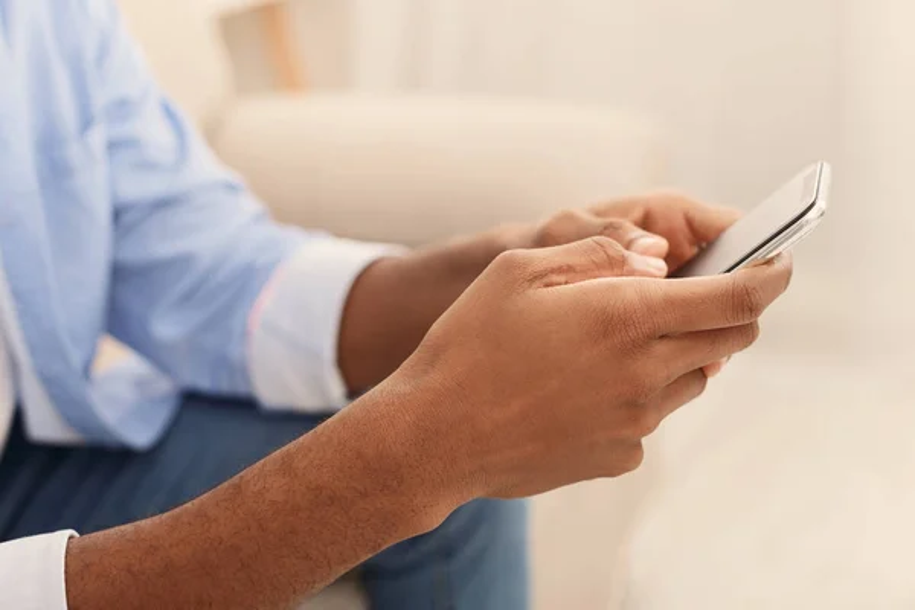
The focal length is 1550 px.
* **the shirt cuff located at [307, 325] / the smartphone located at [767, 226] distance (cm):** 29.1
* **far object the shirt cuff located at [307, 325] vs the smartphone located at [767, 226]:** shirt cuff
